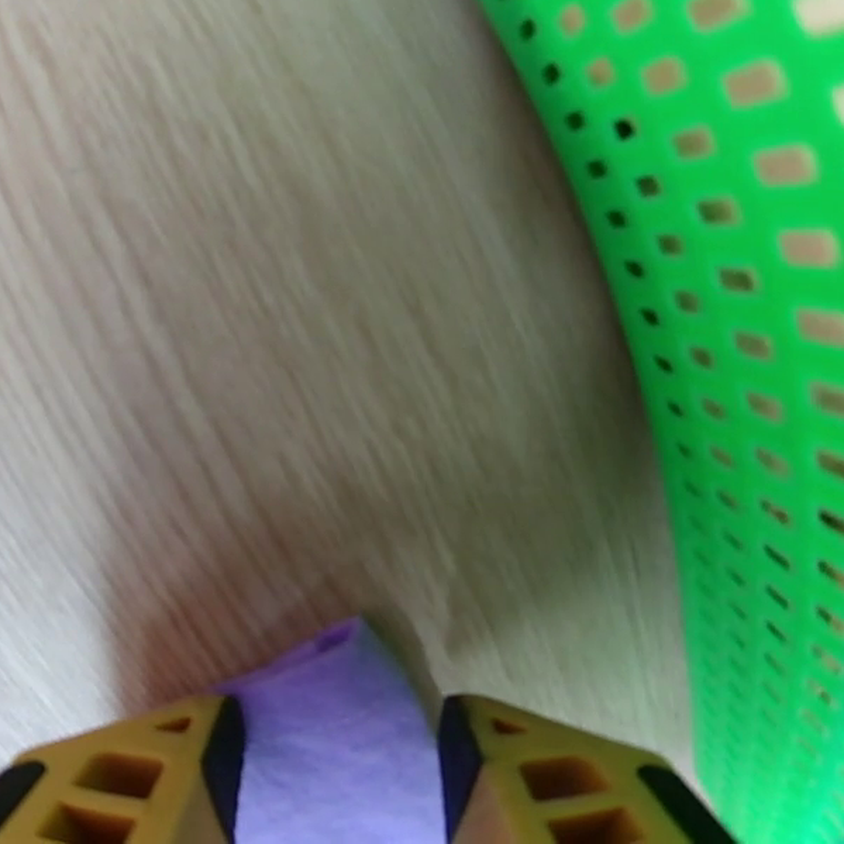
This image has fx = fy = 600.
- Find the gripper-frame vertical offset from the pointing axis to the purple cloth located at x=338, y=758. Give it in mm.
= down: 15
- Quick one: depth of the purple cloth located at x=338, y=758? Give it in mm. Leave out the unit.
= 97
